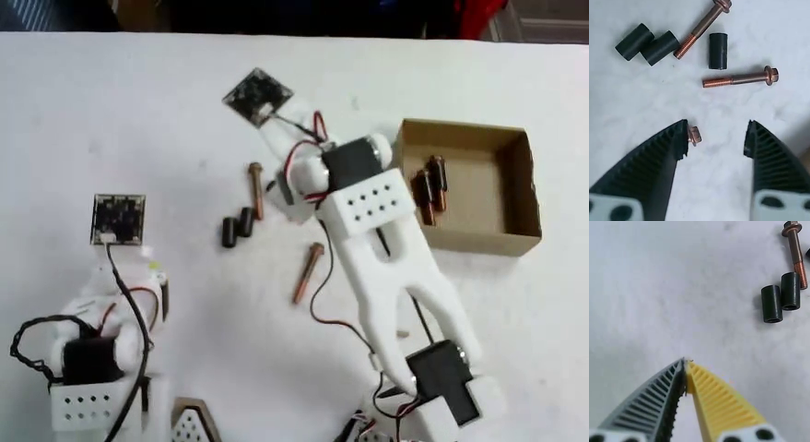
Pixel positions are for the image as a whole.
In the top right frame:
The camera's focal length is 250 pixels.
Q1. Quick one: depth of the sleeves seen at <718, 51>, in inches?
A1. Maybe 9.1 inches.

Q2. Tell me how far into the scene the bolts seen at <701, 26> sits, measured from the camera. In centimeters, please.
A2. Roughly 23.2 centimeters.

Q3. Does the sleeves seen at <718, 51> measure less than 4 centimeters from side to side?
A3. Yes

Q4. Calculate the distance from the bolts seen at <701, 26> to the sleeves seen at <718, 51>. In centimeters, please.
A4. roughly 2.9 centimeters

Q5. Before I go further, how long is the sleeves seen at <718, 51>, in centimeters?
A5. 3.4 centimeters, roughly.

